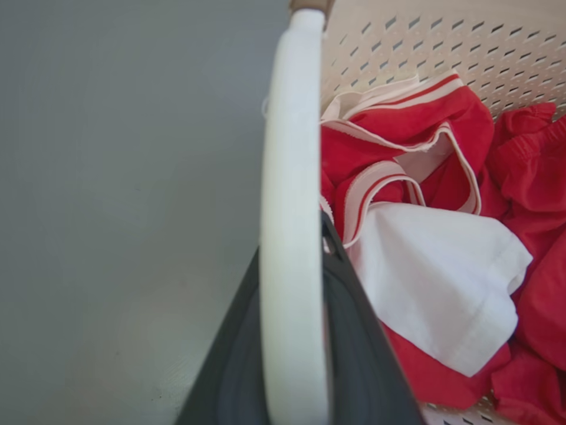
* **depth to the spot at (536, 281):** 13.8 cm
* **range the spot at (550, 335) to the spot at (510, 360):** 2.3 cm
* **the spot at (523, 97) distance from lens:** 16.4 cm
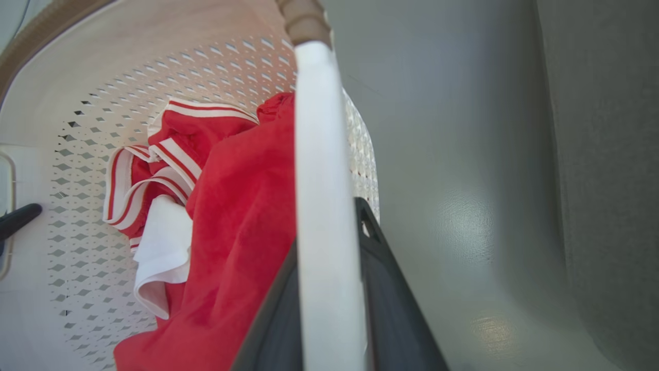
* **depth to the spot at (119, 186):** 20.8 cm
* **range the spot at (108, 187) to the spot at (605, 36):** 39.0 cm
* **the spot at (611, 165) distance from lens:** 15.6 cm
